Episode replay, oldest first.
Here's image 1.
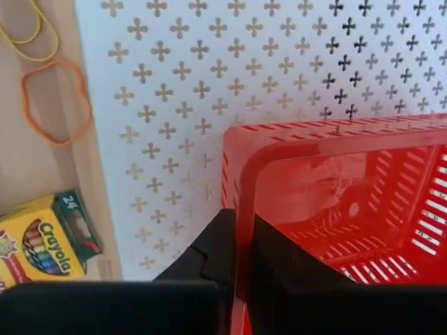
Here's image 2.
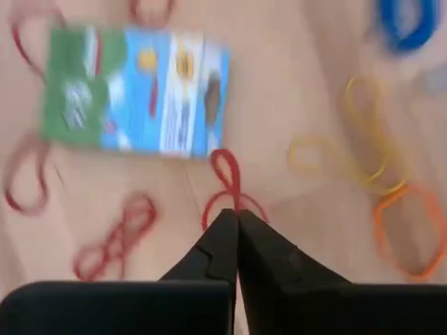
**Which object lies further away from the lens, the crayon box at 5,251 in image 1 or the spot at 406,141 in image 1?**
The crayon box at 5,251 in image 1

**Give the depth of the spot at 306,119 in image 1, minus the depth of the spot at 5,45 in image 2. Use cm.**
-5.8 centimetres

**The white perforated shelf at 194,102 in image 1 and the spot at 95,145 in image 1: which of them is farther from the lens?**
The spot at 95,145 in image 1

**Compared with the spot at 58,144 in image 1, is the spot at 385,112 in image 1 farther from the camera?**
No

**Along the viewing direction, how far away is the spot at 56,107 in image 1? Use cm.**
Around 23.0 centimetres

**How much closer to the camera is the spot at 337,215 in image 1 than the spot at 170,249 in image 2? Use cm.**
4.2 centimetres

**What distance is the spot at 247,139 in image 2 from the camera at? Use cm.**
Around 21.2 centimetres

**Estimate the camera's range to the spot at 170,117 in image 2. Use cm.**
Around 18.1 centimetres

